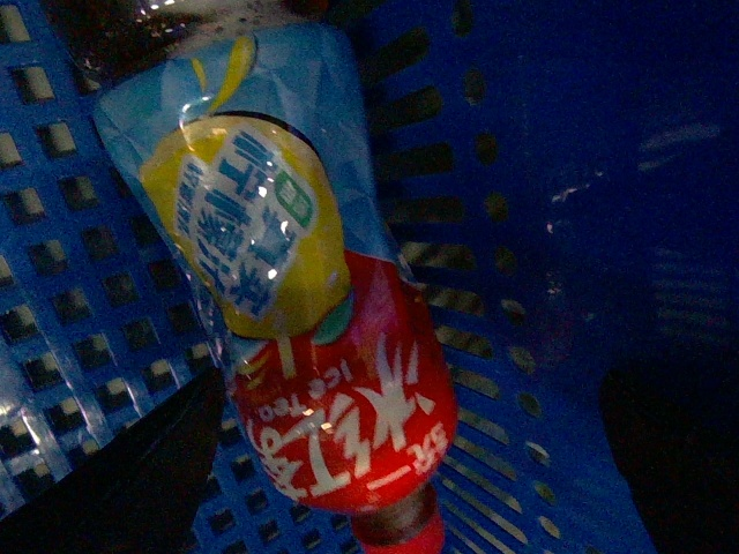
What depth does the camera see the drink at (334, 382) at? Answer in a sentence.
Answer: The z-distance from the camera to the drink at (334, 382) is 0.108 meters.
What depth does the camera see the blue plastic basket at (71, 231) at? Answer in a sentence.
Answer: The z-distance from the camera to the blue plastic basket at (71, 231) is 0.128 meters.
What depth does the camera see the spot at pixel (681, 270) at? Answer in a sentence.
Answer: The z-distance from the camera to the spot at pixel (681, 270) is 0.083 meters.
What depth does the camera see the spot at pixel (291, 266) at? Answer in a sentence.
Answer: The z-distance from the camera to the spot at pixel (291, 266) is 0.102 meters.
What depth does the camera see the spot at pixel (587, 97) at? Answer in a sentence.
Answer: The z-distance from the camera to the spot at pixel (587, 97) is 0.084 meters.
